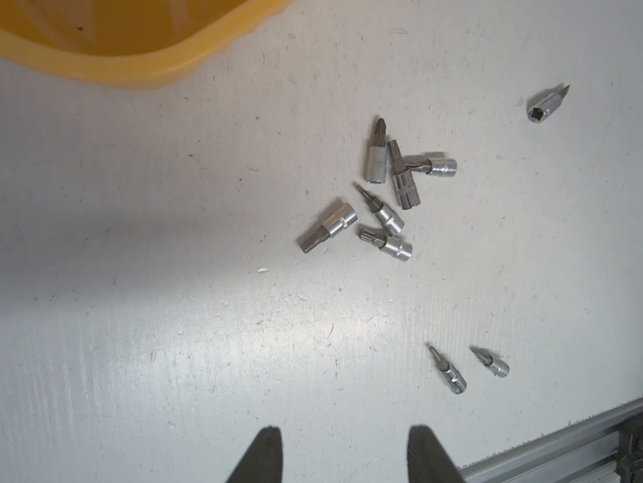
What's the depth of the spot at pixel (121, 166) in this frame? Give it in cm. 15.3 cm
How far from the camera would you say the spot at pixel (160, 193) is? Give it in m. 0.161 m
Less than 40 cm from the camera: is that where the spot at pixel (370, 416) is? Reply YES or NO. YES
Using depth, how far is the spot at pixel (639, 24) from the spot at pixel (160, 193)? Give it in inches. 15.3 in
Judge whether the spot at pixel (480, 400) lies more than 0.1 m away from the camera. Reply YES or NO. YES
